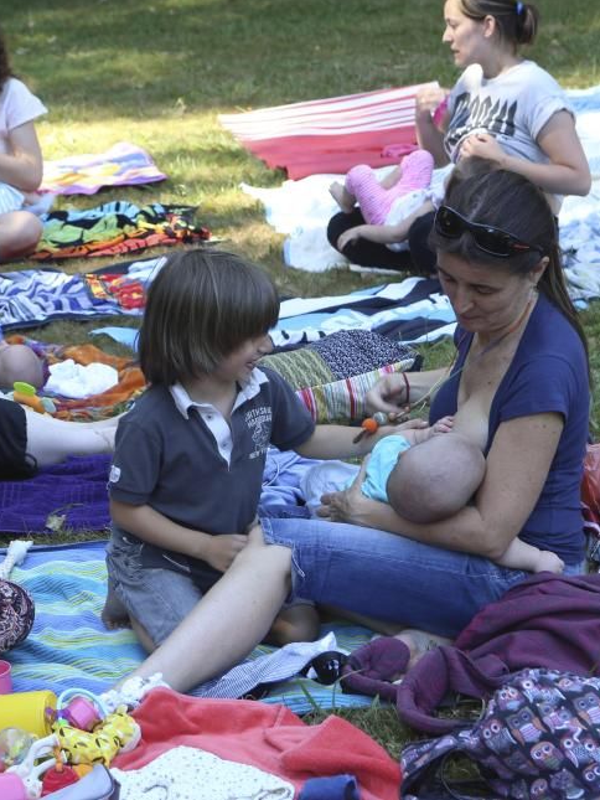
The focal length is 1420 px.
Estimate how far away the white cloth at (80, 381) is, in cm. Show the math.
Edge pixels: (48, 374), (118, 383)
Physical size ≈ 27.3 cm
Apparent size = √((118 - 48)² + (383 - 374)²) = 71 px
Distance = focal length · physical size / apparent size = 1420 · 27.3 / 71 = 546.0 cm
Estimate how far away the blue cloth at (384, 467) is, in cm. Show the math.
Edge pixels: (395, 434), (368, 497)
Physical size ≈ 17.7 cm
Apparent size = √((395 - 368)² + (497 - 434)²) = 69 px
Distance = focal length · physical size / apparent size = 1420 · 17.7 / 69 = 364.3 cm
